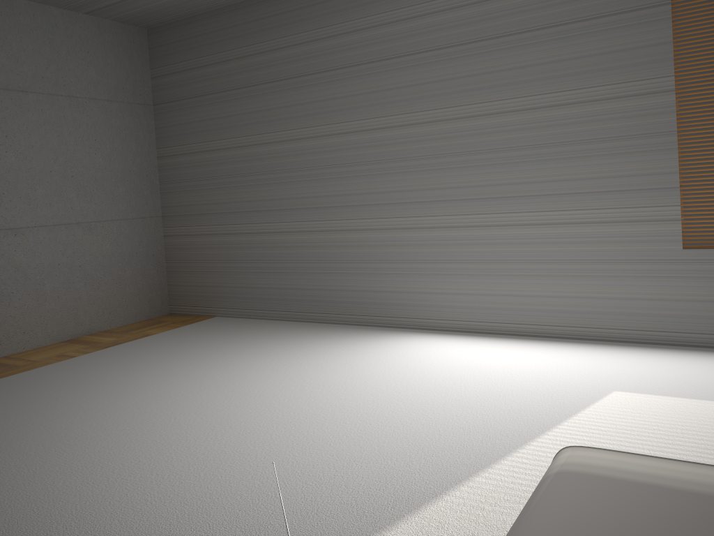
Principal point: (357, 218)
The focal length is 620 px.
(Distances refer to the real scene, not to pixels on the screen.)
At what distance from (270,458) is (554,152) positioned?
2996 millimetres

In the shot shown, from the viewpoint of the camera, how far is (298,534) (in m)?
2.18

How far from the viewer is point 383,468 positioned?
2657 millimetres

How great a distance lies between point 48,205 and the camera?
570 cm

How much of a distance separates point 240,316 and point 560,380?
356cm

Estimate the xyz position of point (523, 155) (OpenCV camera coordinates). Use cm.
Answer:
(127, -48, 468)

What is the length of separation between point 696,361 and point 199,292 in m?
4.69

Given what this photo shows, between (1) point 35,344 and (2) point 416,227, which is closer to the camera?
(2) point 416,227

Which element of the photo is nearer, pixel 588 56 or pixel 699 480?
pixel 699 480

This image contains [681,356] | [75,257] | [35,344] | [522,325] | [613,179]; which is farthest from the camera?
[75,257]

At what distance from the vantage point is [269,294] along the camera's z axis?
609cm

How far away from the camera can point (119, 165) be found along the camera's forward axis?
6.38 m

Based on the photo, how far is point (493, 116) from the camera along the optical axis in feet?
15.7

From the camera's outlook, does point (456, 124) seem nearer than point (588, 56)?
No

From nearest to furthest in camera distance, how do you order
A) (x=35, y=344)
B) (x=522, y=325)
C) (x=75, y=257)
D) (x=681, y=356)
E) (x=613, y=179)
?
(x=681, y=356), (x=613, y=179), (x=522, y=325), (x=35, y=344), (x=75, y=257)

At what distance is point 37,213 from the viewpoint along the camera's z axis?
561 centimetres

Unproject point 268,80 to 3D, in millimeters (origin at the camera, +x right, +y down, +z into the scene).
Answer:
(-845, -1322, 5908)

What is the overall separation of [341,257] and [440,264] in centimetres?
98

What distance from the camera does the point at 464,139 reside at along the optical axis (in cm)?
492

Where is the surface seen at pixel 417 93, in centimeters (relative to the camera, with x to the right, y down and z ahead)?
(50, -104, 511)

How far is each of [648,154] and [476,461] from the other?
262 centimetres

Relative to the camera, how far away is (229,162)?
6.25m

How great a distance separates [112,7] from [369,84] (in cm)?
269
